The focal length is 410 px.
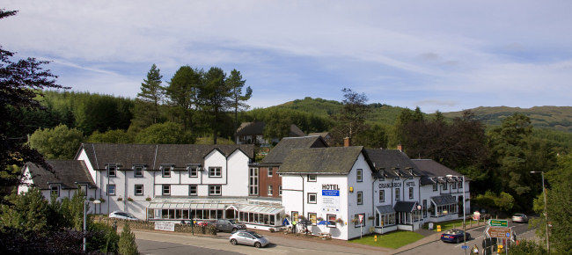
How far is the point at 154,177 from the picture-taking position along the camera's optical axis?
51906 millimetres

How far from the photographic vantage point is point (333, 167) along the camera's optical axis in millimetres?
41531

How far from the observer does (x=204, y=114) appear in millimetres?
73312

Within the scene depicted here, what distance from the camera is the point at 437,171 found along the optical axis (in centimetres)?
5669

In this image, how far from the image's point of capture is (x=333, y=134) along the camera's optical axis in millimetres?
73125

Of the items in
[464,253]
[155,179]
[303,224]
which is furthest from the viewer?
[155,179]

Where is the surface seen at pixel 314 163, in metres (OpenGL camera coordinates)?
(3.01, -3.76, -43.50)

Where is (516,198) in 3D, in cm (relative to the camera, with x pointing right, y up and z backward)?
(3687, -1135, -6612)

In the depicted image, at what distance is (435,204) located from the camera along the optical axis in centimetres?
5250

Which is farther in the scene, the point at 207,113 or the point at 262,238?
the point at 207,113

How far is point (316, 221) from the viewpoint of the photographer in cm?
4203

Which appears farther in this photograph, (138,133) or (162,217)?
(138,133)

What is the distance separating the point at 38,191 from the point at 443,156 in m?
56.9

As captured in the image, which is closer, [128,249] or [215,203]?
[128,249]

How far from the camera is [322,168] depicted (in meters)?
42.3

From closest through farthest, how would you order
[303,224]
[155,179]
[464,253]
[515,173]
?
[464,253], [303,224], [155,179], [515,173]

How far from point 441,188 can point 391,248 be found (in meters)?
21.2

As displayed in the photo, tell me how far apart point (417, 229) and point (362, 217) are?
31.5 ft

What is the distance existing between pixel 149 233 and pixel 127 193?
431 inches

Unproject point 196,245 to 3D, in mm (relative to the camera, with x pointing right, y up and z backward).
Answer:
(-7852, -10405, -36281)

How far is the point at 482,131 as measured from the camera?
72688 mm

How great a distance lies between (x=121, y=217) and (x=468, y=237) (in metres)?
37.3

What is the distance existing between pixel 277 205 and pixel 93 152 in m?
24.4
